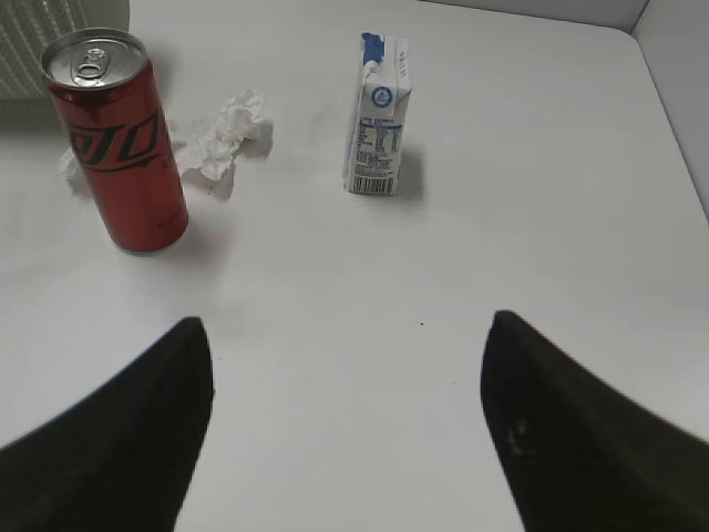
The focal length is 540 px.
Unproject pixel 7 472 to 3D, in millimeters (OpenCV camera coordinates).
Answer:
(-43, 28, 66)

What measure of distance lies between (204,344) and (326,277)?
263 millimetres

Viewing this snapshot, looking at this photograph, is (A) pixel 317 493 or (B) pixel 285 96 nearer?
(A) pixel 317 493

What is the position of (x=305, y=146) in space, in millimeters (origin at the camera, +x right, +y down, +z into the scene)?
(-44, -84, 462)

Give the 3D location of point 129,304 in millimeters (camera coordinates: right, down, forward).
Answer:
(-146, 37, 349)

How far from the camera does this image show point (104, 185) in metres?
0.33

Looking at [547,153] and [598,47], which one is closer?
[547,153]

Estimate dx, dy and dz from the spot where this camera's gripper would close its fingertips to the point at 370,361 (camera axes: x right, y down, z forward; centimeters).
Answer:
(1.0, 4.7, 21.9)

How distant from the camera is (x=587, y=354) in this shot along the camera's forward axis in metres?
0.36

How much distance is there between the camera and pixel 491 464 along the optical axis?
305mm

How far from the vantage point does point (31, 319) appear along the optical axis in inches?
13.22

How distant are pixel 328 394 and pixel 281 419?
31 millimetres

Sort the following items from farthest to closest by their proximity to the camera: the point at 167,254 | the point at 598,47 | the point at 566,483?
1. the point at 598,47
2. the point at 167,254
3. the point at 566,483

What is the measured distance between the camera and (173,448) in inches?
3.83

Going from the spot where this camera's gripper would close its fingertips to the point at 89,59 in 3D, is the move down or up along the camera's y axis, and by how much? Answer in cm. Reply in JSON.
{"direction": "up", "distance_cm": 12.1}

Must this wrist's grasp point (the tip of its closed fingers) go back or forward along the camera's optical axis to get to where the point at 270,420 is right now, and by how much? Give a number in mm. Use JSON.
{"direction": "forward", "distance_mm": 189}

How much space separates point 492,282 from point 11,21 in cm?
37.6

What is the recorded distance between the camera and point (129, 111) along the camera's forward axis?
291mm

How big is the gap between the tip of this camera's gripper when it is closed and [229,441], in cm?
20.9

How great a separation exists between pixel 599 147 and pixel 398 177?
206 millimetres

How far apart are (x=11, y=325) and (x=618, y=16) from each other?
679mm

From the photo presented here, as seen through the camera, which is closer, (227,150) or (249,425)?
(249,425)

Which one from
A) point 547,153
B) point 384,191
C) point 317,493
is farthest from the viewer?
point 547,153

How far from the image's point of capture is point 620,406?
83 mm

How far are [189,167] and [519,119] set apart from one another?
0.30 m

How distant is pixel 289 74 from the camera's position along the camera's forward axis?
525 millimetres

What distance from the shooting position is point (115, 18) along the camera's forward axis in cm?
42.8
